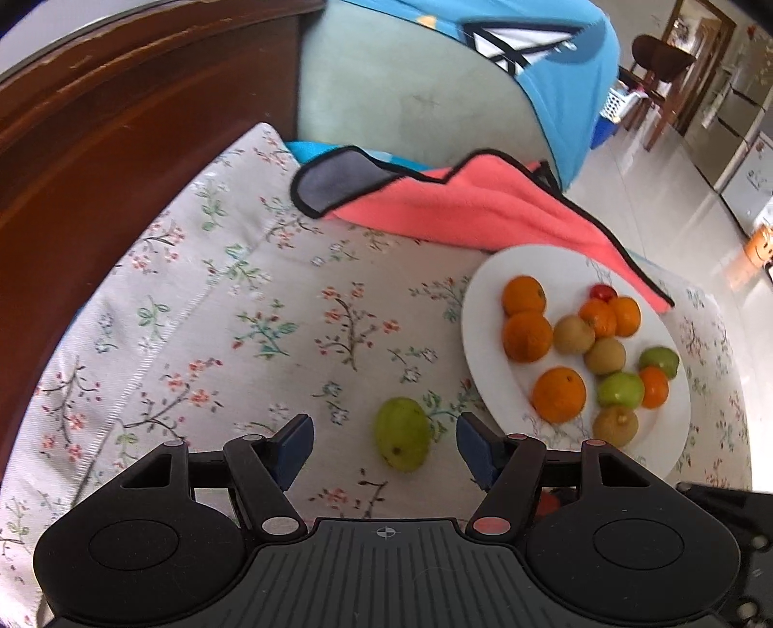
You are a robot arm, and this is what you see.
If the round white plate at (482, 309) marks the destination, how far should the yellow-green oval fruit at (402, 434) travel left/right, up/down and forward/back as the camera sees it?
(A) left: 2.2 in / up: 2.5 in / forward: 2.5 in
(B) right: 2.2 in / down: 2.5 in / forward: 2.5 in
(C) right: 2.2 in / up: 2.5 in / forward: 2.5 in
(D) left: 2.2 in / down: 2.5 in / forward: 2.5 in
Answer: C
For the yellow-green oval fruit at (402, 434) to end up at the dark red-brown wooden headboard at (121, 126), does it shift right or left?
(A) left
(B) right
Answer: A
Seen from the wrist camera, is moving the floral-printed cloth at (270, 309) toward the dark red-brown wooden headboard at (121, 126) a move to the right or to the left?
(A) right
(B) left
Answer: B
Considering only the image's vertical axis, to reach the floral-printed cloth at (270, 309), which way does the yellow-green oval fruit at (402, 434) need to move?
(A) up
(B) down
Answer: A
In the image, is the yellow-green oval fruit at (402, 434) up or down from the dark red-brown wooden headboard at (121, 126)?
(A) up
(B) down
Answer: B
